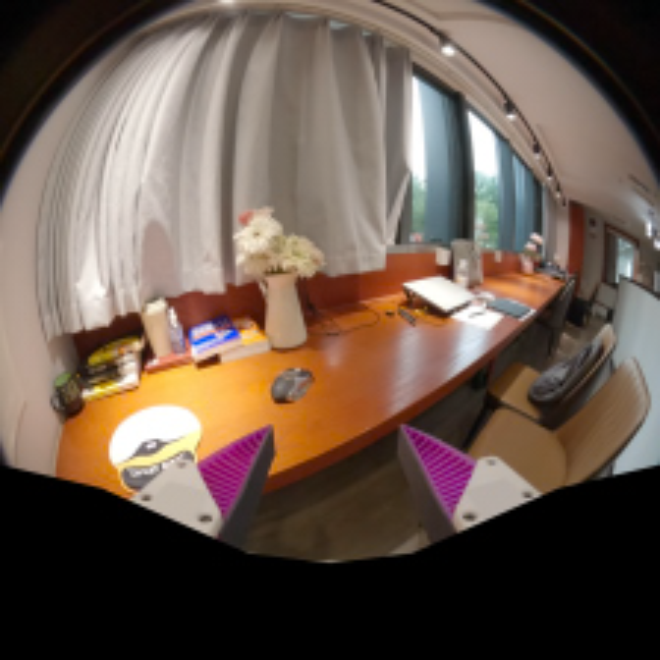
When the surface at column 290, row 490 and the surface at column 222, row 266 are compared by distance to the camera, the closer is the surface at column 222, row 266.
Between the surface at column 437, row 184 and the surface at column 419, row 302, the one more in the foreground is the surface at column 419, row 302.
The distance between the camera and the surface at column 272, row 416 comes out to 48 centimeters.
The estimated depth of the surface at column 157, row 390 from the camera is 54 centimeters.
The depth of the surface at column 216, row 469 is 10 centimeters.
In the real scene, the surface at column 157, row 390 and the surface at column 437, row 184 are separated by 175 centimeters, point to point.
